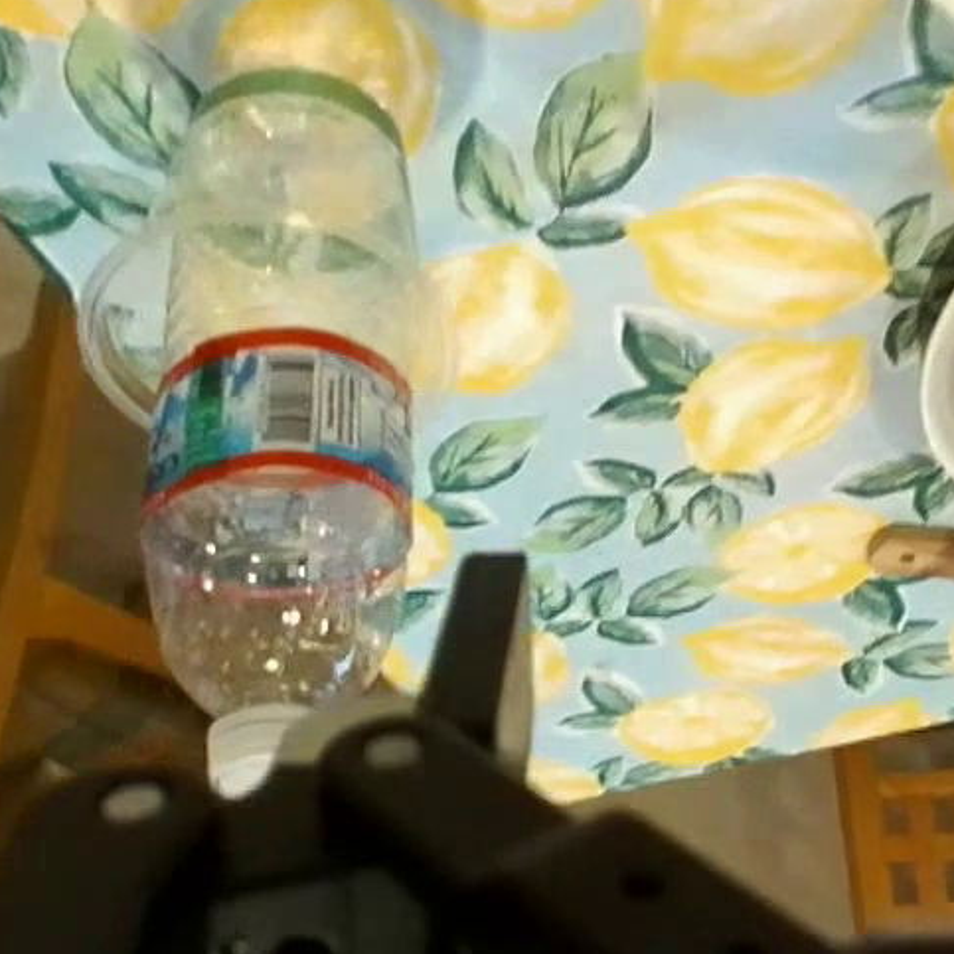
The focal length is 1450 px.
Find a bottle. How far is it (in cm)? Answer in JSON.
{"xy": [273, 534], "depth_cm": 33.1}
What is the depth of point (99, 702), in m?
1.284
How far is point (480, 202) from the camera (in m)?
0.488
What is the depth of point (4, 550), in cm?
129.7
